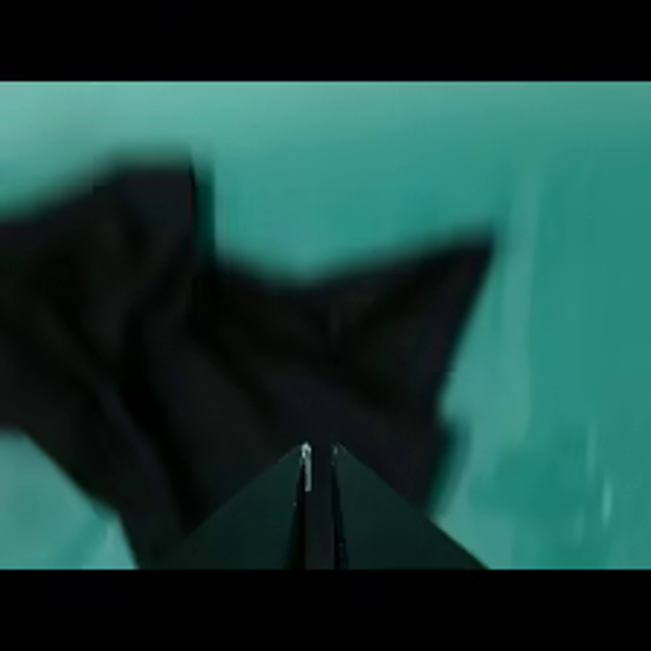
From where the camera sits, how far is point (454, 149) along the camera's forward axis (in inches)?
16.07

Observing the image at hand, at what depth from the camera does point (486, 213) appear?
1.303 ft

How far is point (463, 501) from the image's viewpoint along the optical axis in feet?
1.26

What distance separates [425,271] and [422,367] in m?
0.06

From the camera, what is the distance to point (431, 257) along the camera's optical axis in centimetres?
40.4

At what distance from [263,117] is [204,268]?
0.11m

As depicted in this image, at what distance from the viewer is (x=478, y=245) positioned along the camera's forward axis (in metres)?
0.40

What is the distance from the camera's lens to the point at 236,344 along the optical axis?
435 millimetres

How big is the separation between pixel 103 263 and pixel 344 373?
0.614 feet

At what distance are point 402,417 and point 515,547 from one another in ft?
0.31

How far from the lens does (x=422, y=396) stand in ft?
1.30

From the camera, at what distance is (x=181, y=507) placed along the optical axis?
42.2 cm

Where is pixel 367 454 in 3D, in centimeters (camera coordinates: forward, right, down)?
(39.6, 5.0, 5.5)

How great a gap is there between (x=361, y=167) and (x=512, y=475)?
0.21 metres

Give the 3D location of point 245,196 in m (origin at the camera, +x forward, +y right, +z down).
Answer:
(0.451, -0.025, -0.113)

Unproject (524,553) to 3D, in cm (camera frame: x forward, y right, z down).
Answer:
(37.0, 13.4, 10.6)

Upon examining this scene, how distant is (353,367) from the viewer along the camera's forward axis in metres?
0.41
